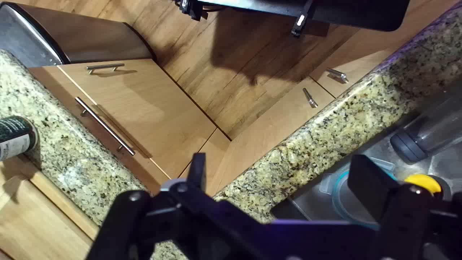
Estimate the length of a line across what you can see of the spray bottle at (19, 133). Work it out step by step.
True size: about 8.8 cm
Endpoints: (19, 116), (19, 154)
Size in the image = 154 - 116 = 38 px
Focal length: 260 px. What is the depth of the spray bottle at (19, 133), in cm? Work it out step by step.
Distance = focal length * true size / size in the image = 260 * 8.8 / 38 = 60.2 cm
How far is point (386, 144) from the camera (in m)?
0.546
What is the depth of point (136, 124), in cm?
84.4
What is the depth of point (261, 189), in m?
0.562
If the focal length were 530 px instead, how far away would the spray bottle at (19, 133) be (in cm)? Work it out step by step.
Distance = focal length * true size / size in the image = 530 * 8.8 / 38 = 122.7 cm
